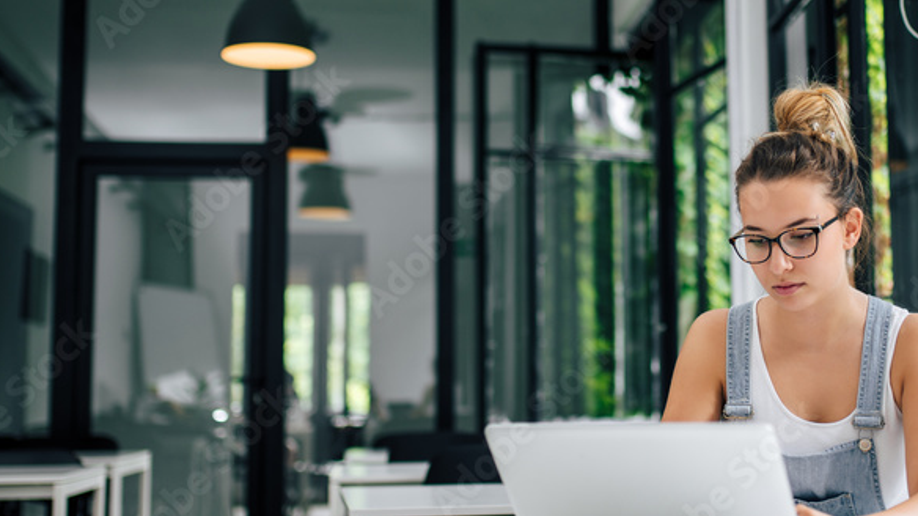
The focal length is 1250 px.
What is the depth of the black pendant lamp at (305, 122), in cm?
624.6
